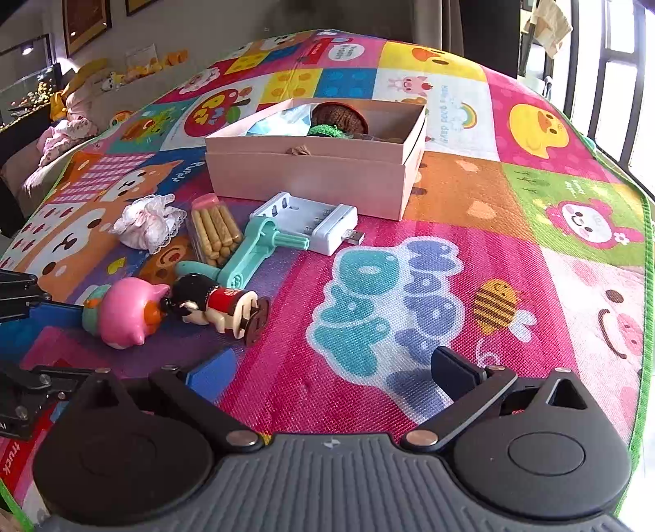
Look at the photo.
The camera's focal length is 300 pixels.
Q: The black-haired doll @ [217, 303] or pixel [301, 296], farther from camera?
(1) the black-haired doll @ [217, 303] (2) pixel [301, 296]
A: (2) pixel [301, 296]
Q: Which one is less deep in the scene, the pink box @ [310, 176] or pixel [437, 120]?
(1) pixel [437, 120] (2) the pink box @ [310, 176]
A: (2) the pink box @ [310, 176]
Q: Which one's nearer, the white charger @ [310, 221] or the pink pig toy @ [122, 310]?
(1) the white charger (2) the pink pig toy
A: (2) the pink pig toy
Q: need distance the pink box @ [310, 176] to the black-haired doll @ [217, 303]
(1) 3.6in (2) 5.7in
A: (2) 5.7in
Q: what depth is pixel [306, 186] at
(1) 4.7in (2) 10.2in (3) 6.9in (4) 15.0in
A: (2) 10.2in
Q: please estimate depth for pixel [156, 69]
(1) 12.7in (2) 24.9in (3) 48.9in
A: (3) 48.9in
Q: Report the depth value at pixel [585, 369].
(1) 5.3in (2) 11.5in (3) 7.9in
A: (1) 5.3in
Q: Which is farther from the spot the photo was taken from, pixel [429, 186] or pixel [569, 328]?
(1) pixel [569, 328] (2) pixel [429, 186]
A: (2) pixel [429, 186]
